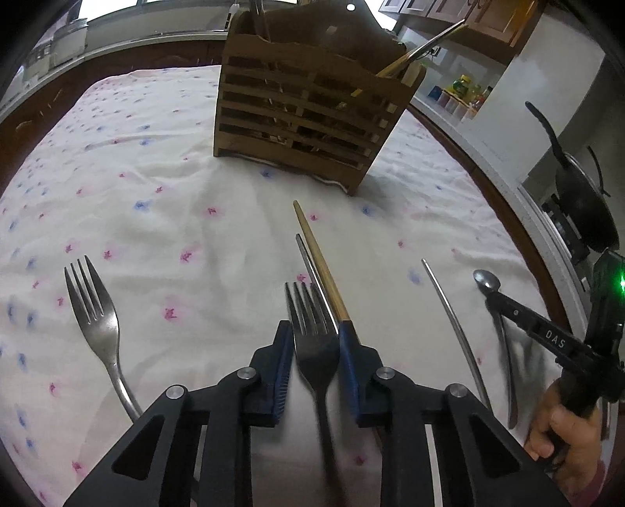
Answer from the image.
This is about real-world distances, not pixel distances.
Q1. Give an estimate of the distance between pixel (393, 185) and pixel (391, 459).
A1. roughly 265 mm

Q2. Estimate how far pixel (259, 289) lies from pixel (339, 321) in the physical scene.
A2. Just about 50 mm.

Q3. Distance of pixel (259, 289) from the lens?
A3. 137 mm or so.

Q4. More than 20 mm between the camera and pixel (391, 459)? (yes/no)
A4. yes

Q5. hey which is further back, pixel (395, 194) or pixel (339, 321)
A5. Pixel (395, 194) is the more distant one.

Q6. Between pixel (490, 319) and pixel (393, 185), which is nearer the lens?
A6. I'd say pixel (490, 319).

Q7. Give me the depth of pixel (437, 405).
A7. Its depth is about 65 mm.

